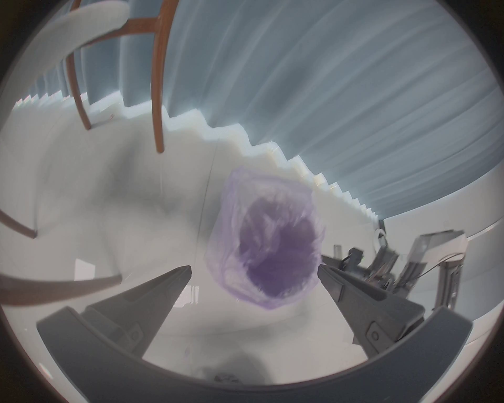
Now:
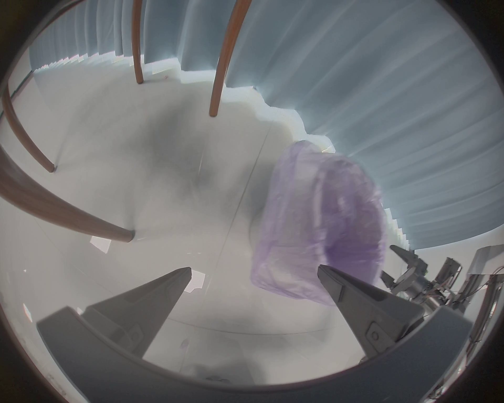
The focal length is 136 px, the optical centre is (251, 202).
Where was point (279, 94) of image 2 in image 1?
[219, 115]
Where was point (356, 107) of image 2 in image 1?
[294, 114]
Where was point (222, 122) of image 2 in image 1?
[172, 152]
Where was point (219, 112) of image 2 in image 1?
[166, 145]
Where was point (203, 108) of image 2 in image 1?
[151, 144]
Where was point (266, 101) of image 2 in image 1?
[208, 123]
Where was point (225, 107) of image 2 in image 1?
[171, 137]
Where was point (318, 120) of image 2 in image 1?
[261, 131]
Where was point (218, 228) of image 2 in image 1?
[187, 251]
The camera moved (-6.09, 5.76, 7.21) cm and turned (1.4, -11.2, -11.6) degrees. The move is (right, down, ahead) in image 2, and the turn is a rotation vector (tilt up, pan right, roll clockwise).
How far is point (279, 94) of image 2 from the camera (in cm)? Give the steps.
Match in image 1: (219, 115)
Lens distortion: too large to triangulate
Depth by eye ≈ 40.1 cm
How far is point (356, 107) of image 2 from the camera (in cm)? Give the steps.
Match in image 1: (294, 114)
Lens distortion: too large to triangulate
Depth by eye ≈ 36.1 cm
